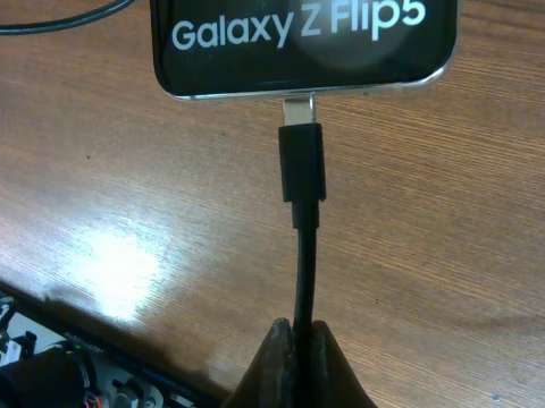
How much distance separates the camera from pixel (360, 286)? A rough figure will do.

Approximately 27 centimetres.

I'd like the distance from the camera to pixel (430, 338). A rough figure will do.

Approximately 25 centimetres.

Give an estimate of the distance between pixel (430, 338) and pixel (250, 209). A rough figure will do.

Approximately 17 centimetres.

